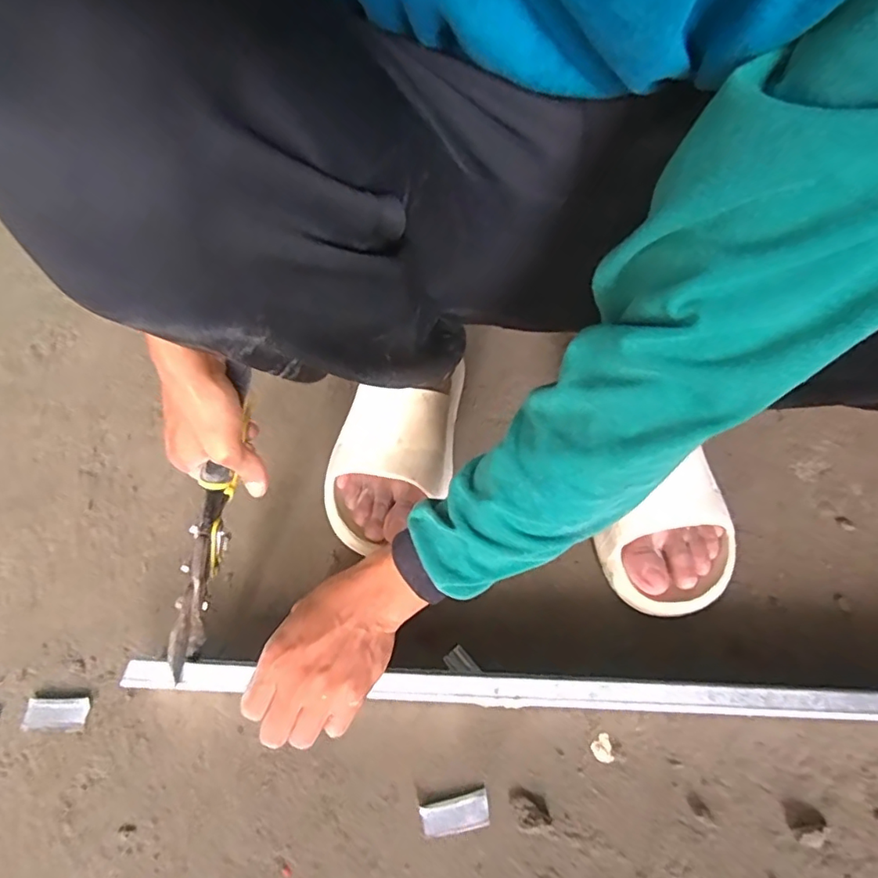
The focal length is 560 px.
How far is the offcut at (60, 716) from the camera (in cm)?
42.6
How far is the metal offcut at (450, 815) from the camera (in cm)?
39.0
